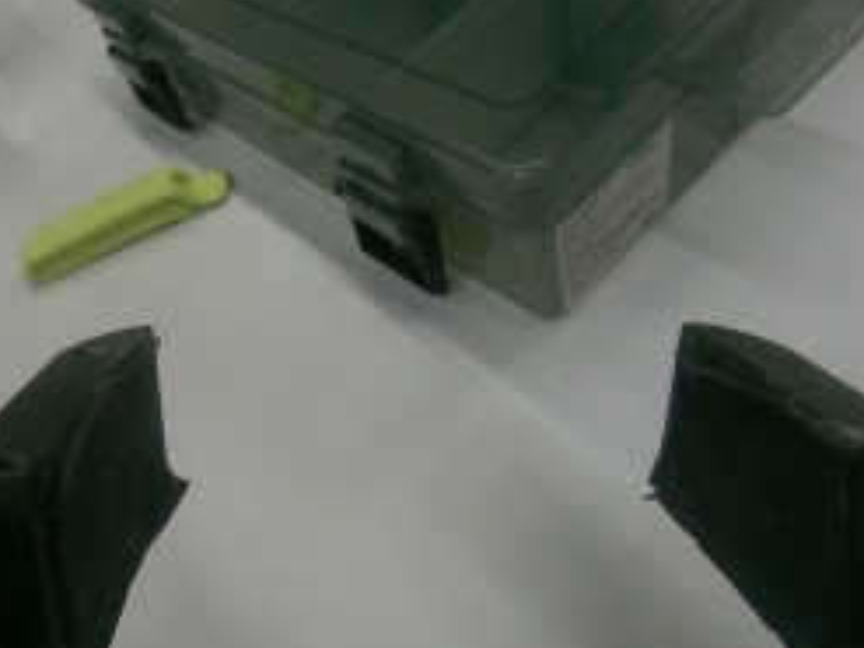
In real life, the clip is about 6 centimetres long.
The estimated depth of the clip from the camera is 22 centimetres.
